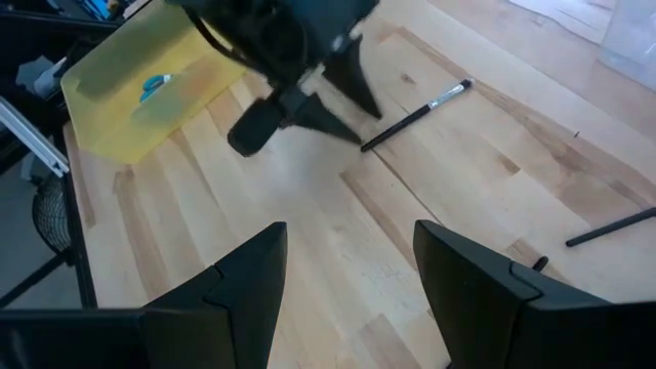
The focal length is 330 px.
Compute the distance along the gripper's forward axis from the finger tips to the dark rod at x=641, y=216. Still 13.2cm.
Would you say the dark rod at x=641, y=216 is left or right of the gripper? Right, that's it.
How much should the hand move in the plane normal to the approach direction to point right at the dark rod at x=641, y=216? Move 23.0cm right and 5.8cm down.
